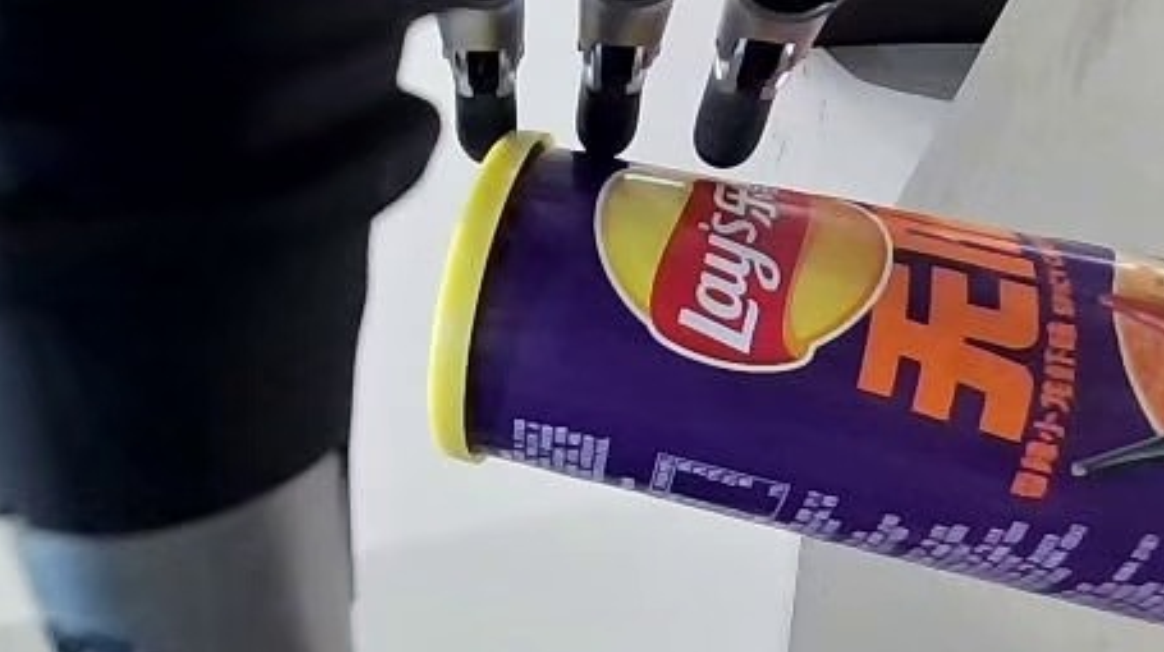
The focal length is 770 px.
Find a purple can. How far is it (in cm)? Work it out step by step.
Position in the image: (1075, 423)
Opposite edges: (868, 548), (939, 221)
Apparent size = sqrt((939 - 868)**2 + (548 - 221)**2) = 335 px
Physical size ~ 6.0 cm
Distance = focal length * physical size / apparent size = 770 * 6.0 / 335 = 13.8 cm
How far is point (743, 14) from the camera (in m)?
0.127
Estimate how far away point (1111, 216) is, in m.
0.411
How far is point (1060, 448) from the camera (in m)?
0.127
